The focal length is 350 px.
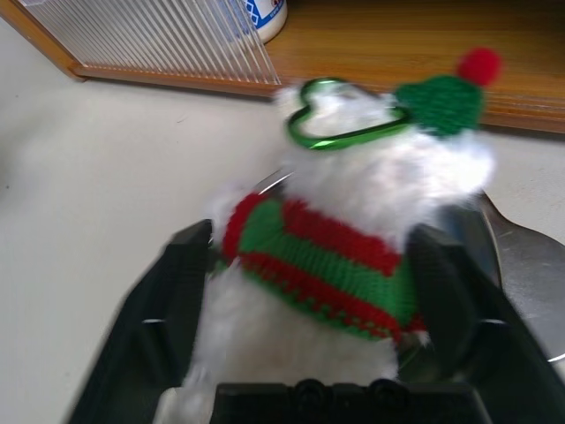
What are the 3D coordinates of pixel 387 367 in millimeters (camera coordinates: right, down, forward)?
(30, 43, 95)

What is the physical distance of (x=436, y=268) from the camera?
0.088 m

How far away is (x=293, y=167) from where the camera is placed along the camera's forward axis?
113 millimetres

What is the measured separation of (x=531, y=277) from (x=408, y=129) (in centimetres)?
6.2

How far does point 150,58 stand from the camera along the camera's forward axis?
28.0 cm

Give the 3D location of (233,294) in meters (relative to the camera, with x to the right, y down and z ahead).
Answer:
(-0.014, 0.026, 0.110)

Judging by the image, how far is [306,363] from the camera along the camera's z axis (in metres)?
0.098

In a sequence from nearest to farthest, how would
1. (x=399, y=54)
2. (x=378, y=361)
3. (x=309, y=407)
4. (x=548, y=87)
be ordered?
1. (x=309, y=407)
2. (x=378, y=361)
3. (x=548, y=87)
4. (x=399, y=54)

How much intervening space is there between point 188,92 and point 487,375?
0.283m

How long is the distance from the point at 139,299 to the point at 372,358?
0.207 feet

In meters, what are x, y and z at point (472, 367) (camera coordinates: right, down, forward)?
(0.042, 0.034, 0.075)

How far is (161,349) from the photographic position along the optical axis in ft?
0.238

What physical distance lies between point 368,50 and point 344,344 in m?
0.215

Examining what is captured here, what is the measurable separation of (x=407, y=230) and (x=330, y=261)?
2.4 cm

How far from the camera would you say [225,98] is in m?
0.268

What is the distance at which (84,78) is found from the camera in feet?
1.235

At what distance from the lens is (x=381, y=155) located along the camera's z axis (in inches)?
4.12

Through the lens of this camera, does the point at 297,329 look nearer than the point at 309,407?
No

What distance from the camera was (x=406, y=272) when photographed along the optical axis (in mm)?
101

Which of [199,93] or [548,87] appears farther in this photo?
[199,93]

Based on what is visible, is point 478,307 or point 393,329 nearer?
point 478,307

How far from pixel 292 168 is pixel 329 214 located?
0.066ft

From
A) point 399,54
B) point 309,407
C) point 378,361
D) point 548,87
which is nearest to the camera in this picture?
point 309,407
